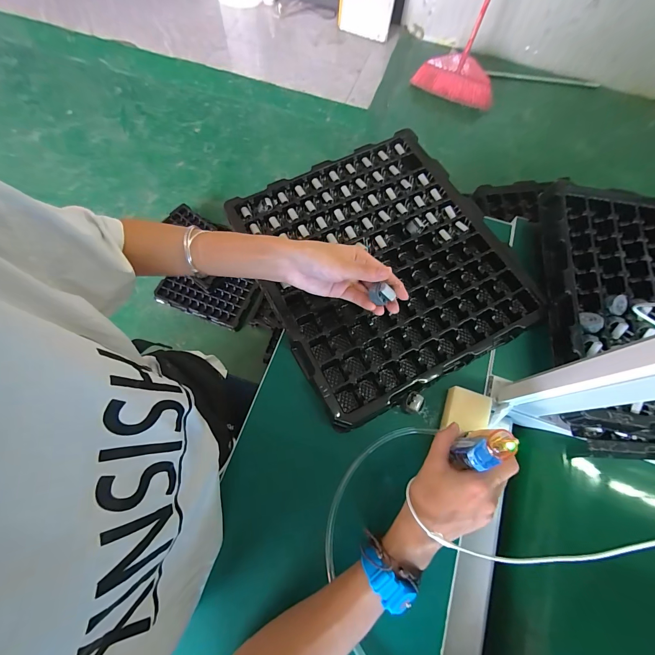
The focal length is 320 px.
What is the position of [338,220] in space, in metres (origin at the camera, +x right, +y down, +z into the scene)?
(0.017, -0.173, 0.518)

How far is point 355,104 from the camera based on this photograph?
5.801 feet

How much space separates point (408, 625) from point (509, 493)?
303 mm

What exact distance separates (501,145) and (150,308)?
193.4cm

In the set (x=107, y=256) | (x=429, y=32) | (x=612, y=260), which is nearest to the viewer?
(x=107, y=256)

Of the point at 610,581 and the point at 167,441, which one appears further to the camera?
the point at 610,581

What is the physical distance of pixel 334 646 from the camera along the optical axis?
29.6cm

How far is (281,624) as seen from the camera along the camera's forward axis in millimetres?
314

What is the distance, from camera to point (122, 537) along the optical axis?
0.22m

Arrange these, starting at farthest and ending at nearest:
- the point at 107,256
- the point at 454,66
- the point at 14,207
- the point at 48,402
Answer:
the point at 454,66, the point at 107,256, the point at 14,207, the point at 48,402

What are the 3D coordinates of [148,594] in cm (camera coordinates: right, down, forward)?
(-14.4, 21.4, 25.8)

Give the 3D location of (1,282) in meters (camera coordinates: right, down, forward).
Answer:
(-0.208, -0.028, 0.205)

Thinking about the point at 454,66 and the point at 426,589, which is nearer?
the point at 426,589

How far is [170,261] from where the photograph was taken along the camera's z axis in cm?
37.9

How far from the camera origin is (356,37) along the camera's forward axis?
200.9 centimetres

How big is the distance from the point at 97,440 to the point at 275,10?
2847 millimetres

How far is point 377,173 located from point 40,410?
539 mm

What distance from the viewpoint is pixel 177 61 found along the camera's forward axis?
189.5cm

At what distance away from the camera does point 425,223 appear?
51.5 cm

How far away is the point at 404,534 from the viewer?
31.7 centimetres

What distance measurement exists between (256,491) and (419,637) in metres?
0.24

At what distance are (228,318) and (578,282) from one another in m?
1.10
